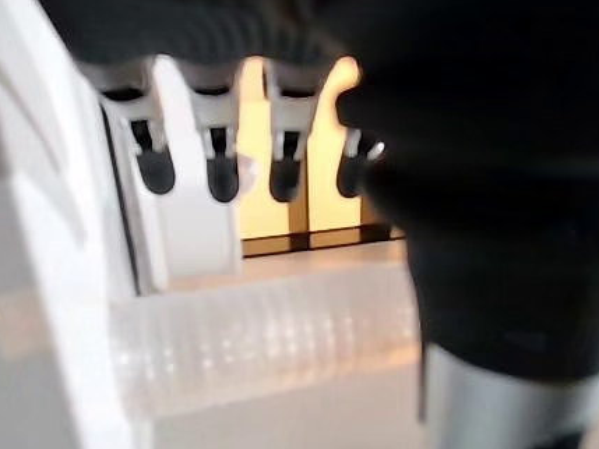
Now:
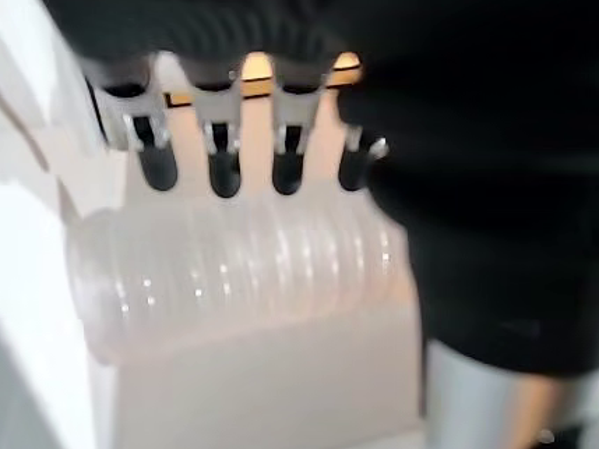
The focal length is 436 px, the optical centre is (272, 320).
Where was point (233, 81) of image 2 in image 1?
on the gripper
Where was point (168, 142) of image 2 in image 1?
on the gripper
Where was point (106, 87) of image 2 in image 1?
on the gripper
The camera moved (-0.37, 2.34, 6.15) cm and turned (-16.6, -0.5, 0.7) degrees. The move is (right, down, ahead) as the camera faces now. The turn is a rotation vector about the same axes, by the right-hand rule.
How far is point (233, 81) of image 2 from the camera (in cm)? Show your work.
Same point in image 1: it moves with the camera, so can't triangulate
Depth by eye ≈ 12.7 cm
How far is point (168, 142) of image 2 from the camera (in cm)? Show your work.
Same point in image 1: it moves with the camera, so can't triangulate
Depth by eye ≈ 13.9 cm
